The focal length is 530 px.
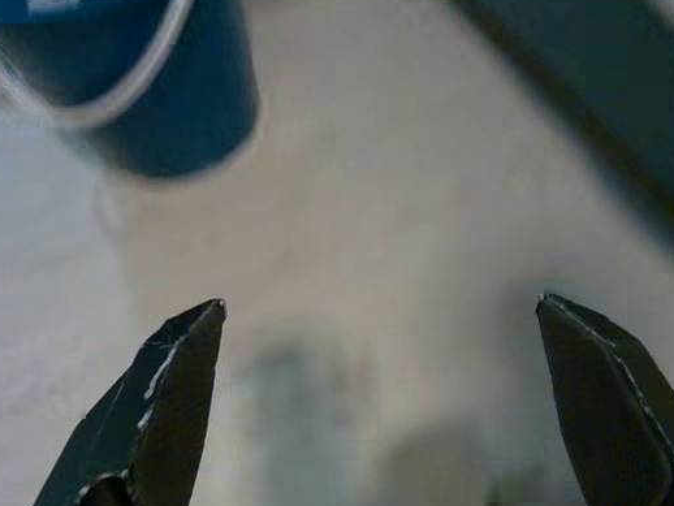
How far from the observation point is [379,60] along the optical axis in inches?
31.44

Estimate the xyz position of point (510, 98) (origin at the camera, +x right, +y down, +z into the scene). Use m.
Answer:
(0.249, -0.223, 0.744)

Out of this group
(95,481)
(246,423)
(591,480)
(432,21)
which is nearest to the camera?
(95,481)

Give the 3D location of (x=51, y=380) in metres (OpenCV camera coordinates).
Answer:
(-0.318, 0.141, 0.585)

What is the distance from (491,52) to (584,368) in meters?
0.78

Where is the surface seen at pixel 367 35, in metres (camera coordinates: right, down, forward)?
(0.048, -0.348, 0.823)

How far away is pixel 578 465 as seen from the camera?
9.2 cm

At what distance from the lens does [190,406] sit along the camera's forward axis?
0.293 feet

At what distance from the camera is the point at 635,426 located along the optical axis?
75 mm

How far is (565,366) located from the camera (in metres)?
0.10

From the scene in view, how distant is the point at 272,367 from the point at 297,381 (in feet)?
0.10

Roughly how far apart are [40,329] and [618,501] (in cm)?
67.3

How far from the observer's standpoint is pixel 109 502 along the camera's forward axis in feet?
0.22

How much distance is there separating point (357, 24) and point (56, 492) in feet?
2.87

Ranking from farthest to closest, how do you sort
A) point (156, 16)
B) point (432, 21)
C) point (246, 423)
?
point (432, 21) > point (246, 423) > point (156, 16)

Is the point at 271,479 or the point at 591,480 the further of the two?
the point at 271,479

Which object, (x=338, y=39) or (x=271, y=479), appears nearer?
(x=271, y=479)

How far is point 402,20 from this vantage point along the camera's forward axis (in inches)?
32.56

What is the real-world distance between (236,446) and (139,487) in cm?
50.6

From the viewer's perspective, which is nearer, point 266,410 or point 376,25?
point 266,410

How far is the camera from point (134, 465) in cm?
6.8

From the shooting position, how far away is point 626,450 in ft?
0.25

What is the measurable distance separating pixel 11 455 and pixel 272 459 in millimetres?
275
